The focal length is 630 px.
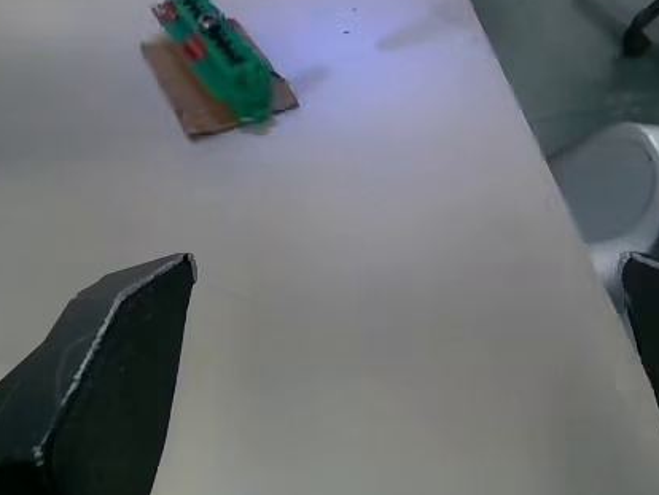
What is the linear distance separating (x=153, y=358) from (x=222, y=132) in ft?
0.266

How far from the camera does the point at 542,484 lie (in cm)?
9.8

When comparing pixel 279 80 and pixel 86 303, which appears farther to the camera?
pixel 279 80

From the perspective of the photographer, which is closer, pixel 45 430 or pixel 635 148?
pixel 45 430

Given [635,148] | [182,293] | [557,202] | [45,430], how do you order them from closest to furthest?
[45,430] → [182,293] → [557,202] → [635,148]

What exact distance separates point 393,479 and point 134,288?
0.170ft

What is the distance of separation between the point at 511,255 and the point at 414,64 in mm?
68

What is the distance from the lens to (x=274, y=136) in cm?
15.5

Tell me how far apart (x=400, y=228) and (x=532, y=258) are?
0.096ft

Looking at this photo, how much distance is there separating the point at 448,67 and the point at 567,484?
11.6cm

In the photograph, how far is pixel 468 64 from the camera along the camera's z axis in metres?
0.174

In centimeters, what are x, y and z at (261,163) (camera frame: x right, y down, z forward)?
(-1.6, -2.0, 14.8)

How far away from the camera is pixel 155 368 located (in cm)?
8.7

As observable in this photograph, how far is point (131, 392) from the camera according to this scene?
3.01 inches

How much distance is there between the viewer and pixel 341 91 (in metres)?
0.166

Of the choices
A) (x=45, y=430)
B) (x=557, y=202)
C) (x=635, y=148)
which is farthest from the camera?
(x=635, y=148)

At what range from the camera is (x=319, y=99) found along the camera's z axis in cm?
16.4

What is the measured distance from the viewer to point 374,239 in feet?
0.438

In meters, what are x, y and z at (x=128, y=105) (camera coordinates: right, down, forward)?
(-0.051, -0.036, 0.160)

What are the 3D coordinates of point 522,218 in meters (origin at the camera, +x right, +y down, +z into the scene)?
(0.044, -0.007, 0.140)

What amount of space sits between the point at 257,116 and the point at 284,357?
67 mm

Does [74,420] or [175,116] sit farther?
[175,116]

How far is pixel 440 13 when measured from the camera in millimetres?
189
